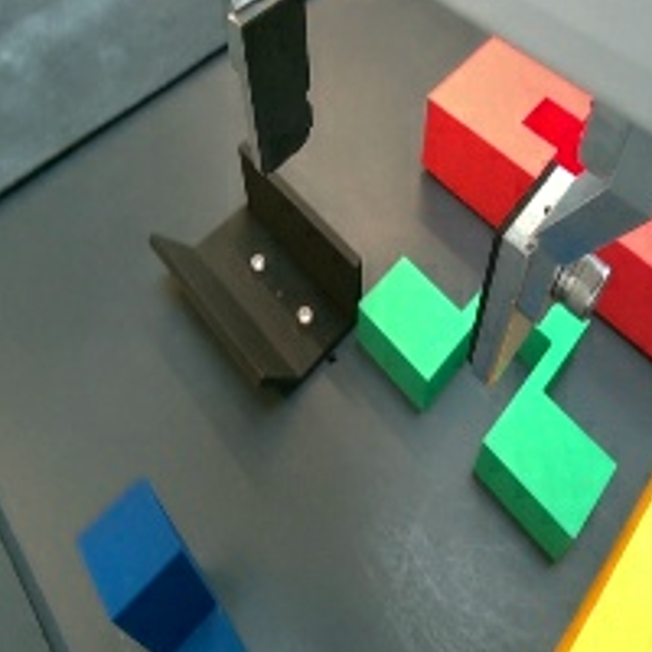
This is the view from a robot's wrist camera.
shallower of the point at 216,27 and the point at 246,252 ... the point at 246,252
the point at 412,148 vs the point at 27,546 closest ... the point at 27,546
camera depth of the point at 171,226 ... 40.5 cm
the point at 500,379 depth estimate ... 33.2 cm
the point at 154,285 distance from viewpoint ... 38.0 cm
